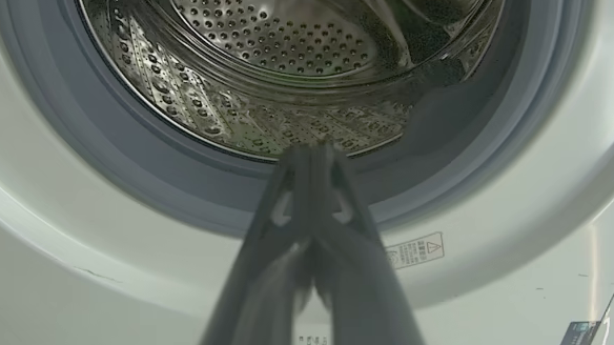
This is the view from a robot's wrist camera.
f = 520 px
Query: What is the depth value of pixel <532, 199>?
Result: 0.361 metres
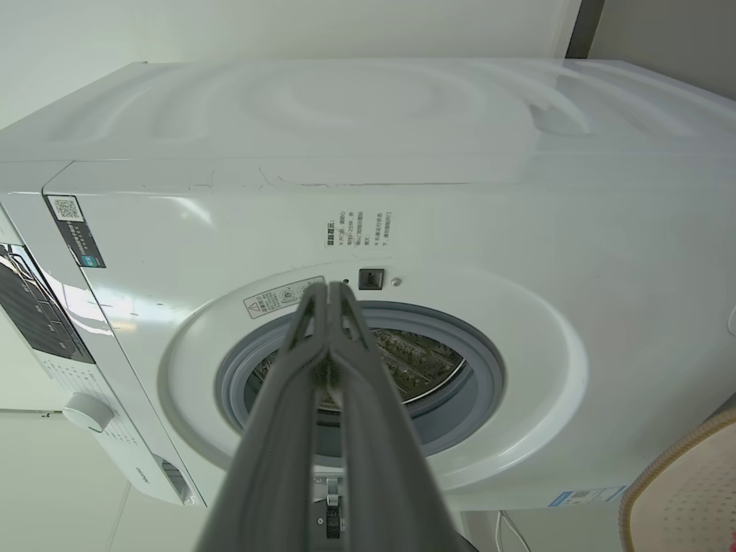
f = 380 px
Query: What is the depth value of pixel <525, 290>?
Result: 0.343 metres
